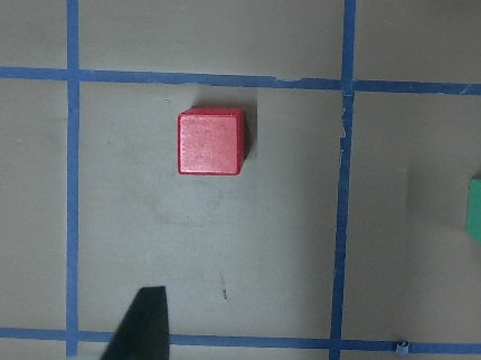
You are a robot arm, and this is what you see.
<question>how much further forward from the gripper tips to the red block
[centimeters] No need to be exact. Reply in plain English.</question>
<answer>About 25cm, forward only.</answer>
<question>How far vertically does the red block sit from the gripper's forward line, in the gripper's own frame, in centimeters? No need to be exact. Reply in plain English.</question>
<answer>Approximately 1cm up.</answer>
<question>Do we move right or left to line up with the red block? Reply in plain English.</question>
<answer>Left!</answer>
